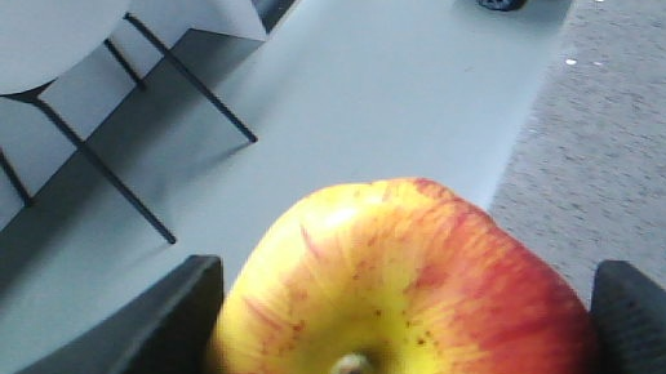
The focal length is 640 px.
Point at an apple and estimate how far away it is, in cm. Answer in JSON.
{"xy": [394, 338], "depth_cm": 10.3}
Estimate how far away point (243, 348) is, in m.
0.103
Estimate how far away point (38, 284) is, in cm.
158.0
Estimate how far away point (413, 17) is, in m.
1.999
